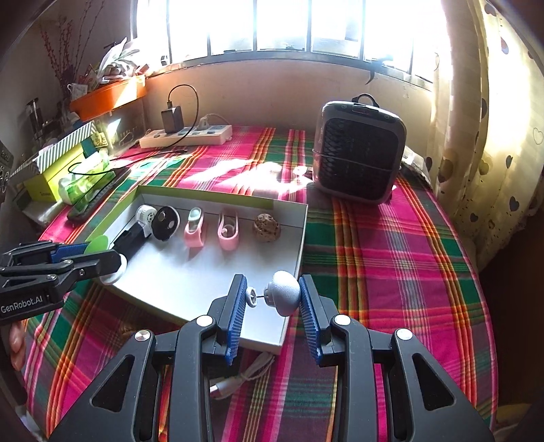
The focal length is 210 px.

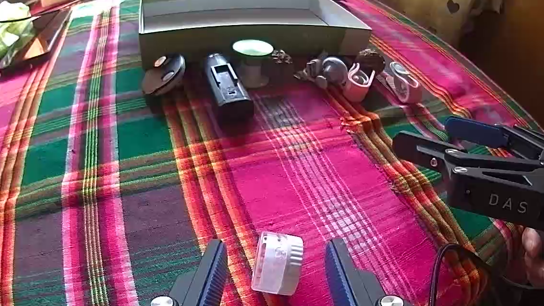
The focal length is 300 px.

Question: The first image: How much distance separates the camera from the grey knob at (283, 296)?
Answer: 10.4 cm.

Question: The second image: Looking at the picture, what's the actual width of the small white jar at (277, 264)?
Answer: 1.9 cm.

